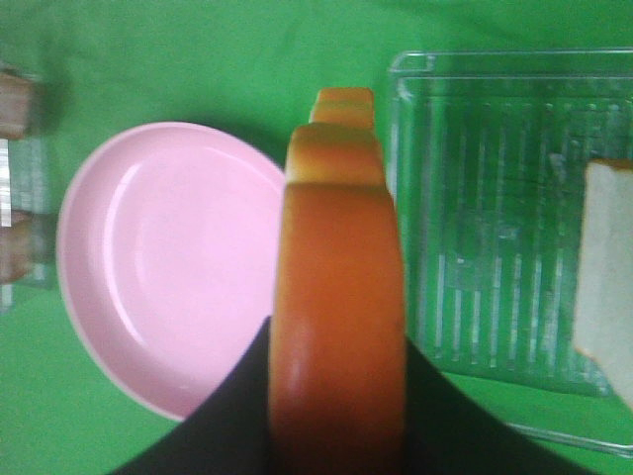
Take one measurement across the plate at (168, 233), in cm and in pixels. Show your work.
Real span ≈ 20.3 cm
Opposite edges: (151, 408), (179, 123)
Span in pixels = √((179 − 151)² + (408 − 123)²) = 286 px
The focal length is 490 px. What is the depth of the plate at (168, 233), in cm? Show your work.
Distance = focal length × real span / span in pixels = 490 × 20.3 / 286 = 34.8 cm
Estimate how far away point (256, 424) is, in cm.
7.3
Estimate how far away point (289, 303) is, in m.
0.067
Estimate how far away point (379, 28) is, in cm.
31.8
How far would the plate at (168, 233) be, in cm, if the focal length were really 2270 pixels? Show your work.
Distance = focal length × real span / span in pixels = 2270 × 20.3 / 286 = 161.1 cm
